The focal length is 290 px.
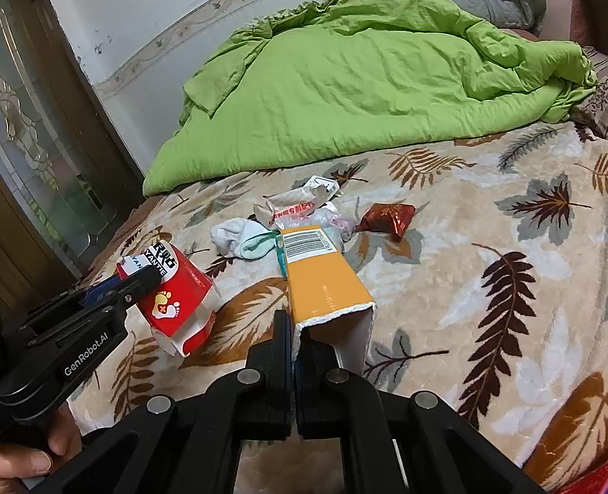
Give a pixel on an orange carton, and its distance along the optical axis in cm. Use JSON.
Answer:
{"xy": [322, 281], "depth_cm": 10.0}

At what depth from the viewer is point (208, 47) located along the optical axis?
0.847 m

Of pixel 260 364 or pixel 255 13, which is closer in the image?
pixel 260 364

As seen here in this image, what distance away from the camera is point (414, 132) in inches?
19.75

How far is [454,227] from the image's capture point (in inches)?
12.11

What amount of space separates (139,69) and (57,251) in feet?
2.742

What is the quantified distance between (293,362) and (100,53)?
60.36 inches

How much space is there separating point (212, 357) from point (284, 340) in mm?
227

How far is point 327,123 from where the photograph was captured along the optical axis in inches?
23.12

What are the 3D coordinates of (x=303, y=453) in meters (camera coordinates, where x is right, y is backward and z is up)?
(0.002, -0.186, -0.165)

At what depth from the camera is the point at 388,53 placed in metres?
0.554

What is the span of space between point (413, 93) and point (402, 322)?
0.531m

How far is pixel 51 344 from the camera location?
0.090m

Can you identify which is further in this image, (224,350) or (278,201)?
(278,201)

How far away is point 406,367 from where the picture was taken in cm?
20.9

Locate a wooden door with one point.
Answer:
(10, 132)

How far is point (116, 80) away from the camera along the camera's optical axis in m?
0.947

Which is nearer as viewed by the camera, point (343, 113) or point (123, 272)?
point (123, 272)

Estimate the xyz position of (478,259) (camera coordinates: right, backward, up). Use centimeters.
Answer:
(18.6, -26.3, -1.4)
